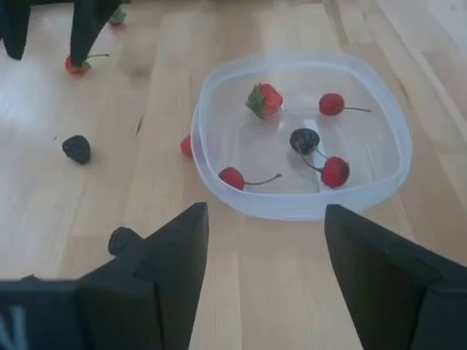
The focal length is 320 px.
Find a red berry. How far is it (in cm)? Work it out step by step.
Position in the image: (336, 171)
Edges: (328, 186), (341, 160)
Span in pixels = sqrt((341 - 328)**2 + (186 - 160)**2) = 29 px
Real span ~ 2.4 cm
Distance from the camera = focal length * real span / span in pixels = 320 * 2.4 / 29 = 26.5 cm
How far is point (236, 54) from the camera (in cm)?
39.8
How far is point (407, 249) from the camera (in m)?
0.073
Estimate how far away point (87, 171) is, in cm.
30.3
